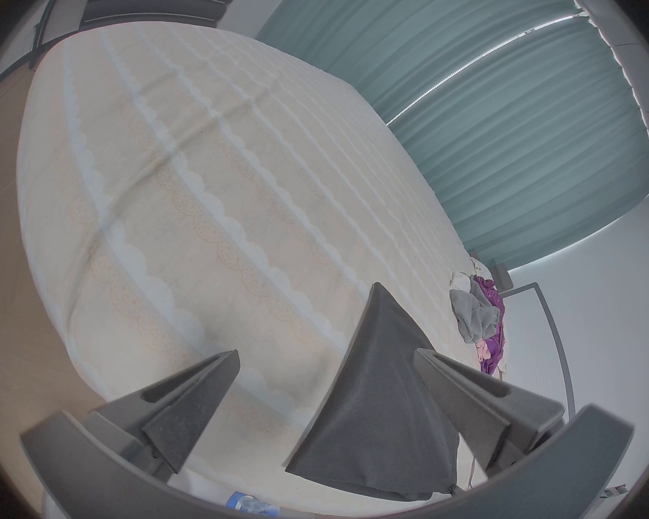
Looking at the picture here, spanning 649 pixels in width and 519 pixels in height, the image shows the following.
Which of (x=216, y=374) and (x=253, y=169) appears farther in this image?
(x=253, y=169)

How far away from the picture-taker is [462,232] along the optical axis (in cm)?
143.5

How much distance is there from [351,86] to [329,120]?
0.987 meters

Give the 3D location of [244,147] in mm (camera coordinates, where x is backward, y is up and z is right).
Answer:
(-190, 128, -92)

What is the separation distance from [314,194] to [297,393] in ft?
0.715

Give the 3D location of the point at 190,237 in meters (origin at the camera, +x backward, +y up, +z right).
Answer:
(-0.124, 0.016, -0.100)

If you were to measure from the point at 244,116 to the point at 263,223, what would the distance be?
169mm

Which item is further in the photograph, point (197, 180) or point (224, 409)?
point (197, 180)

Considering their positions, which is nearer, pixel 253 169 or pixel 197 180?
pixel 197 180

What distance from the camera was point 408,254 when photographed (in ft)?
1.205

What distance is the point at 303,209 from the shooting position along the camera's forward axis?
8.51 inches

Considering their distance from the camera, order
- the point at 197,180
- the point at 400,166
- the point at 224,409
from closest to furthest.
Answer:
the point at 224,409, the point at 197,180, the point at 400,166

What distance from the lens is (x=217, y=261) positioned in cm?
13.2

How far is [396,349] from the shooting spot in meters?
0.208

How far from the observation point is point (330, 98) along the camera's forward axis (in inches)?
19.06

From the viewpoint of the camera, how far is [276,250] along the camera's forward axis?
6.77 inches

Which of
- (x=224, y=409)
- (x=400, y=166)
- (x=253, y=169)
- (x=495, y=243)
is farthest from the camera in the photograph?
(x=495, y=243)

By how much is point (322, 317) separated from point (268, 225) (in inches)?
3.95

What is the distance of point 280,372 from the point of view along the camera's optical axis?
0.423ft

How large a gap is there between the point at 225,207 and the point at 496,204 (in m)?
1.809

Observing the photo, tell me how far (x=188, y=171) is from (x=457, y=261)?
3.078ft

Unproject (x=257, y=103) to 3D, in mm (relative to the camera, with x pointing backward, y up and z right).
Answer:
(-235, 241, -104)

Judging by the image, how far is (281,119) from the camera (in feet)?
0.851
